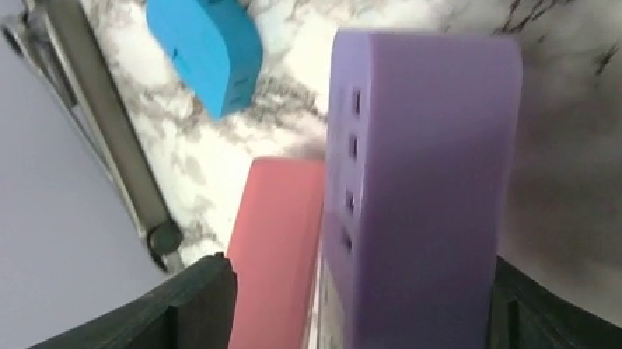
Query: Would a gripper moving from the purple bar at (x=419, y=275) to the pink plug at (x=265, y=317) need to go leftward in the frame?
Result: yes
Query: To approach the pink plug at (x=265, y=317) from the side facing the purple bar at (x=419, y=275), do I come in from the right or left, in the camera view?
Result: right
